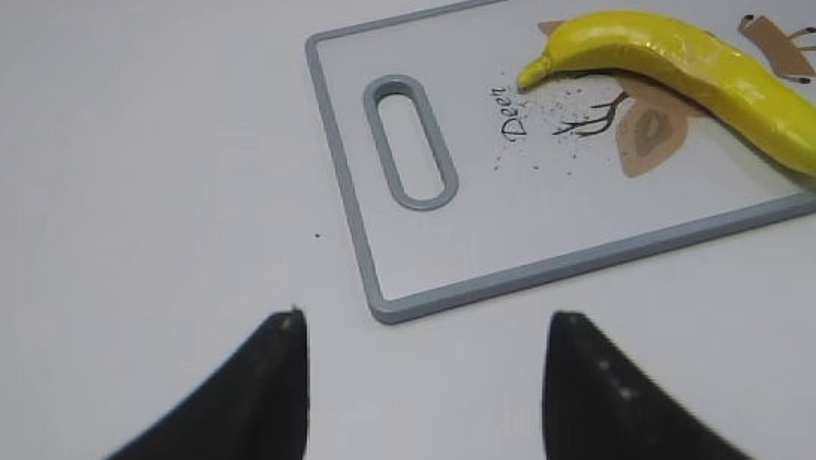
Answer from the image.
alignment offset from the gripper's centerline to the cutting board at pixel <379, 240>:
2 cm to the left / 10 cm down
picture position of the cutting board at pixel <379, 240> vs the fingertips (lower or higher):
higher
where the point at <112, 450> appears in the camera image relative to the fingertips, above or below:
below
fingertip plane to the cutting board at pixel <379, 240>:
26 cm
